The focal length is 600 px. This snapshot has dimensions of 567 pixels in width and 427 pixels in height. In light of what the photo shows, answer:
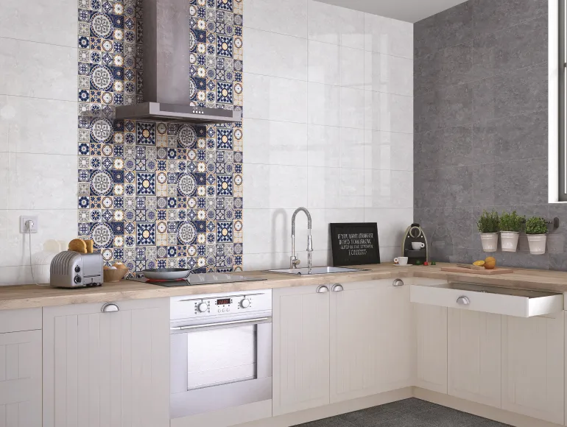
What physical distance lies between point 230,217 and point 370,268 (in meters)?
1.02

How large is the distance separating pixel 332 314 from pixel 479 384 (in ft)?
3.14

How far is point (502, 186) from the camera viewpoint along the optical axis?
4.09 meters

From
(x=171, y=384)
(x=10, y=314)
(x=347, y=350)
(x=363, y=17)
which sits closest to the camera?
(x=10, y=314)

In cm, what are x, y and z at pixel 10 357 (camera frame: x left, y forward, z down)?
(117, 259, 62)

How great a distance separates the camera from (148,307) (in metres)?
2.97

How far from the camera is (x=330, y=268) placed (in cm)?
421

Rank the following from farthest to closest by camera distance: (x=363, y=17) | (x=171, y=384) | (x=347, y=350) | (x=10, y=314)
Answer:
1. (x=363, y=17)
2. (x=347, y=350)
3. (x=171, y=384)
4. (x=10, y=314)

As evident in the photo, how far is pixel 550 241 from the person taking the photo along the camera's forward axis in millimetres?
3781

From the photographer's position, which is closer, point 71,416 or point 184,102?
point 71,416

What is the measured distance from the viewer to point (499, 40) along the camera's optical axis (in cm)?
411

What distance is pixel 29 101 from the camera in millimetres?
3193

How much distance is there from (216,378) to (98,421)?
25.0 inches

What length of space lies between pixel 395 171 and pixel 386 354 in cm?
150

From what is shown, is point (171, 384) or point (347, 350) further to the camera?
point (347, 350)

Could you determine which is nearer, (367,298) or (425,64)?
(367,298)

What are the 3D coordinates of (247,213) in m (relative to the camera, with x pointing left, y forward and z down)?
(0.24, 3.93, 0.00)

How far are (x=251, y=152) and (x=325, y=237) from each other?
84 centimetres

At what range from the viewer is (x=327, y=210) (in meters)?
4.33

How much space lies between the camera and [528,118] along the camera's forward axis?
3908mm

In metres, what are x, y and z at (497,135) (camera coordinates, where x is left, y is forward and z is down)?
(-1.46, 4.12, -0.54)

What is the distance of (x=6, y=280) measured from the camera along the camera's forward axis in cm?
312

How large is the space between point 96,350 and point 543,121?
9.75ft
